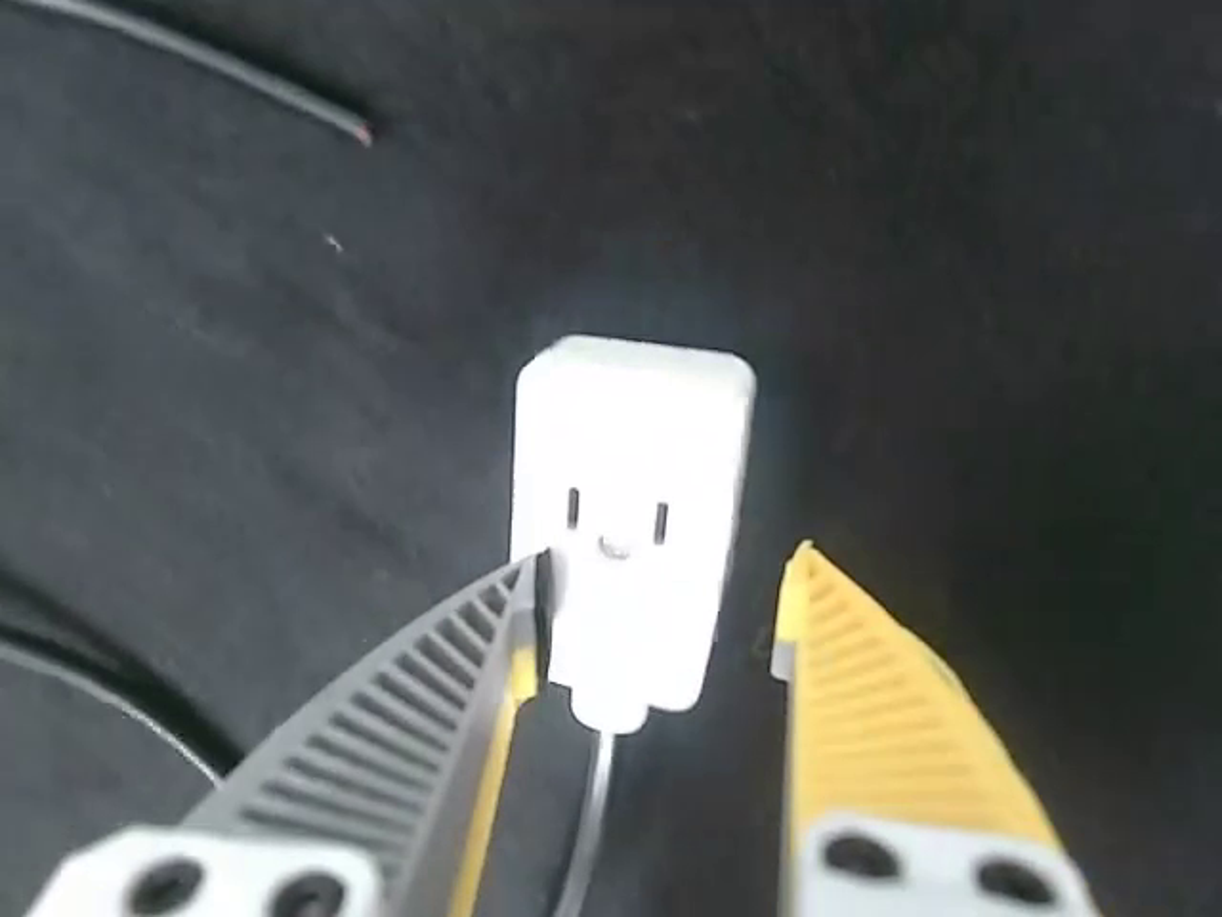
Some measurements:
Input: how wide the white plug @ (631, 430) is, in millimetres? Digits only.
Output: 30
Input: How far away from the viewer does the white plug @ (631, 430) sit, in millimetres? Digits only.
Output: 114
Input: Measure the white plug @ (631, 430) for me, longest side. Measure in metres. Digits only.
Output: 0.056
